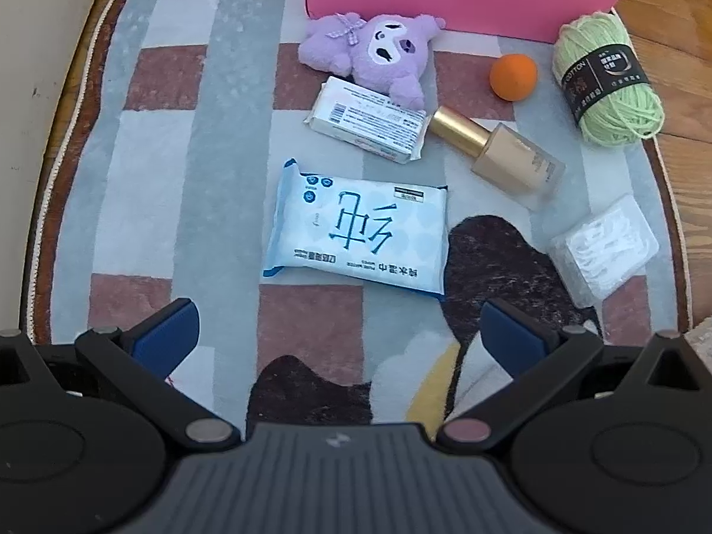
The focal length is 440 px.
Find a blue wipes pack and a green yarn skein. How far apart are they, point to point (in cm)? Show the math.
Blue wipes pack: pixel (361, 228), depth: about 29.6 cm
Green yarn skein: pixel (630, 114), depth: about 29.2 cm
Gap in the image plane: about 23.6 cm
Depth gap = 29.6 - 29.2 = 0.4 cm
Straight-line distance = sqrt(gap in the image plane^2 + depth gap^2) = sqrt(23.6^2 + 0.4^2) = 23.6 cm
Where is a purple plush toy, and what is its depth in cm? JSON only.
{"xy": [384, 53], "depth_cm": 32.5}
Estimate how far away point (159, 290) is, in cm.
29.4
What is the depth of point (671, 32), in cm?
43.2
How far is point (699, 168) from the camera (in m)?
0.364
